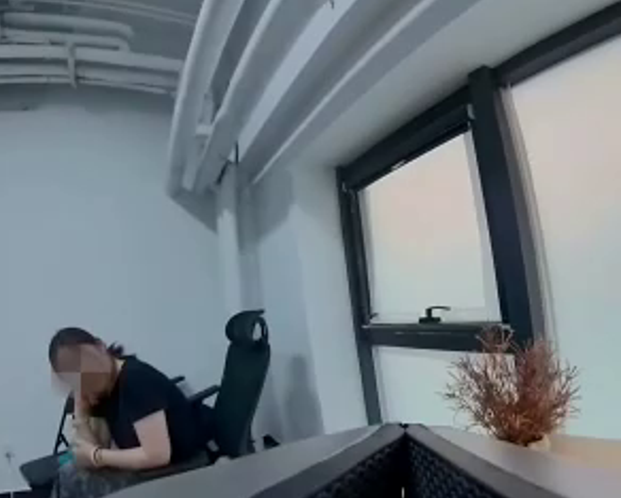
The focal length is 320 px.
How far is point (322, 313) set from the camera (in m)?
1.561

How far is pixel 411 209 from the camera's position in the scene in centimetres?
133.9

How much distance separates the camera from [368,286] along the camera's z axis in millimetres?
1606

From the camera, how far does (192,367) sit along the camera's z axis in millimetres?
2269

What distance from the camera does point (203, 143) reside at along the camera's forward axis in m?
2.100

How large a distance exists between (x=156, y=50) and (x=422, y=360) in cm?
265.6

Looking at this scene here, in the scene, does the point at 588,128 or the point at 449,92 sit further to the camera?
the point at 449,92

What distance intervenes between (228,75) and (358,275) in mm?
1623

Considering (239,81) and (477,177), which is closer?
(477,177)

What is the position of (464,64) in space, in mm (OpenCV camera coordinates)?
(469, -617, 892)

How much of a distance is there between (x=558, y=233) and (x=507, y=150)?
30.9 cm

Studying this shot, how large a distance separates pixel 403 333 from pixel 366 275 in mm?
375

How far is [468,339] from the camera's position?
3.376 ft

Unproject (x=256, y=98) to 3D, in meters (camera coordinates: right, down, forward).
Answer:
(-0.251, -0.640, 1.364)

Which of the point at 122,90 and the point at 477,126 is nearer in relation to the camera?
the point at 477,126

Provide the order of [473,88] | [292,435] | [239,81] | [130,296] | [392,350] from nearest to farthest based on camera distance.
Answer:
1. [473,88]
2. [239,81]
3. [392,350]
4. [292,435]
5. [130,296]

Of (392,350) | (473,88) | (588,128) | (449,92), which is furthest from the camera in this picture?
(392,350)

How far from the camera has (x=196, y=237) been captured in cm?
246.9

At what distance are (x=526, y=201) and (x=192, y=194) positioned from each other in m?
2.300

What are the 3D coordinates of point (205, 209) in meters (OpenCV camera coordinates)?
(-0.812, -0.301, 2.534)

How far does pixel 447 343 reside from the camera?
1.125 m

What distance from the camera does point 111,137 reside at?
2.302 metres

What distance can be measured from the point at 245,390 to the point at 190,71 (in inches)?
50.79
